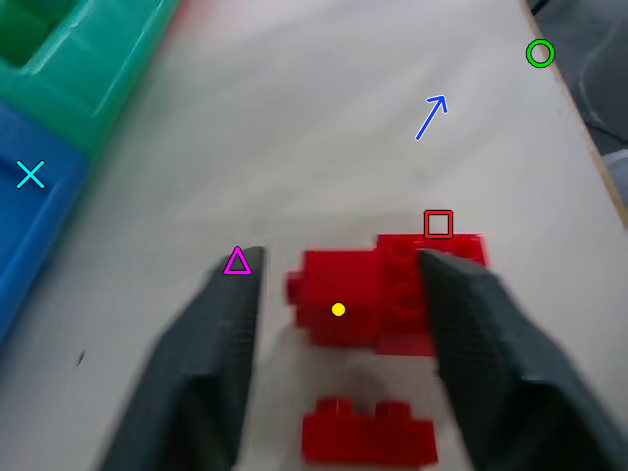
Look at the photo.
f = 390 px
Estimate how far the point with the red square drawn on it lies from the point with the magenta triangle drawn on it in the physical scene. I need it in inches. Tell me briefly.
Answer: About 3.1 inches apart.
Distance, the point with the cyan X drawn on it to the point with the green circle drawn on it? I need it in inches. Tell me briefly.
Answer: approx 9.5 inches
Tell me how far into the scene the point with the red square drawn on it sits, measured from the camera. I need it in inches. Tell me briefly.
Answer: 5.4 inches, roughly.
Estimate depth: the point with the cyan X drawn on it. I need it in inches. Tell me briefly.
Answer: Around 4.5 inches.
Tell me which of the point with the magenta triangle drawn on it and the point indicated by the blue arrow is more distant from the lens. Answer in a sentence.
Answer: I'd go with the point indicated by the blue arrow.
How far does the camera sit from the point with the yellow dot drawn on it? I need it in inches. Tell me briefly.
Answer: About 4.0 inches.
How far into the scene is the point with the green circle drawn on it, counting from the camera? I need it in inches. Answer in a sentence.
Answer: It's 8.1 inches away.
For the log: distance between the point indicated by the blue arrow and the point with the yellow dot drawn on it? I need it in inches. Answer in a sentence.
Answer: That's roughly 5.3 inches.
